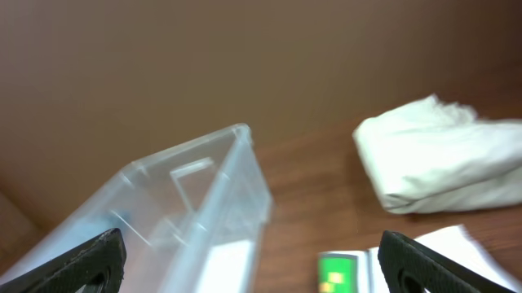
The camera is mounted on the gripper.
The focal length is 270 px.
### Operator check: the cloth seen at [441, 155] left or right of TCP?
right

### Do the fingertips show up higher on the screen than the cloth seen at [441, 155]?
no

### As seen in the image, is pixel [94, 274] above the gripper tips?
no

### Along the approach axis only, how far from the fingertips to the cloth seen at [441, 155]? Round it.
18 cm

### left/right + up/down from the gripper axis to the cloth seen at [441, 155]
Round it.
right by 19 cm and down by 5 cm

